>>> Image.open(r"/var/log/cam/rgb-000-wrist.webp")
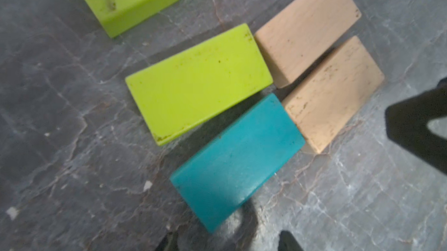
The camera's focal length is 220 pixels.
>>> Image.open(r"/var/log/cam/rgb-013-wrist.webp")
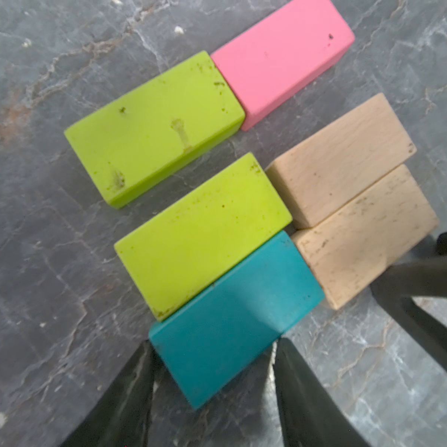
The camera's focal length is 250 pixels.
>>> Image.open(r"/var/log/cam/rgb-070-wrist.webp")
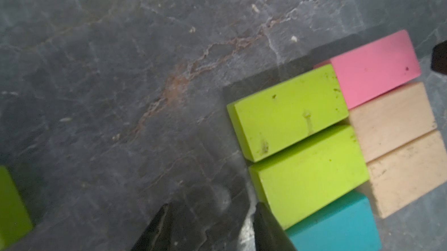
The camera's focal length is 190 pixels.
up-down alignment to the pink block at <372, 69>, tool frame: 2 in up
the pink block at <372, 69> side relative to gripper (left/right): right
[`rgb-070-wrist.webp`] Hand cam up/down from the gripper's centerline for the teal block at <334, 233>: down
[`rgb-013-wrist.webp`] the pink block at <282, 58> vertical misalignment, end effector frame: 4 in up
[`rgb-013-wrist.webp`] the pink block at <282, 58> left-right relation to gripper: right
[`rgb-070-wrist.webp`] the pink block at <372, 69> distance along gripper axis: 2 in
